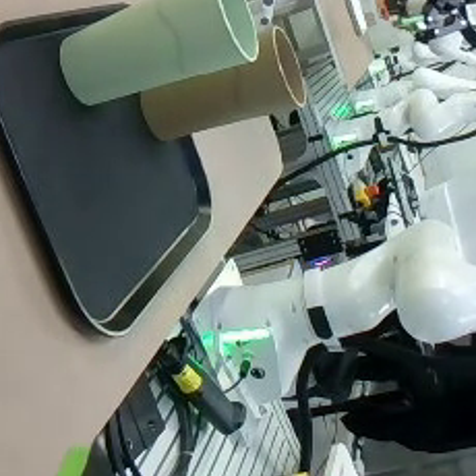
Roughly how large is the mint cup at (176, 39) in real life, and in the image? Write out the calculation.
Real span ≈ 17.1 cm
Opposite edges: (71, 88), (248, 6)
Span in the image = √((248 − 71)² + (88 − 6)²) = 195 px
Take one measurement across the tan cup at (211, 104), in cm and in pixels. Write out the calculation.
Real span ≈ 16.8 cm
Opposite edges: (153, 134), (297, 62)
Span in the image = √((297 − 153)² + (134 − 62)²) = 161 px
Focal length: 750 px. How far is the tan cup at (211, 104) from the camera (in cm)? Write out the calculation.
Depth = focal length × real span ÷ span in the image = 750 × 16.8 ÷ 161 = 78.3 cm
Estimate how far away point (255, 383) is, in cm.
113.6
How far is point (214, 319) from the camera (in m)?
1.12
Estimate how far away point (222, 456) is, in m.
1.03
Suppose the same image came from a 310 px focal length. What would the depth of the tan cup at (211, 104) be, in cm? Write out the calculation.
Depth = focal length × real span ÷ span in the image = 310 × 16.8 ÷ 161 = 32.3 cm
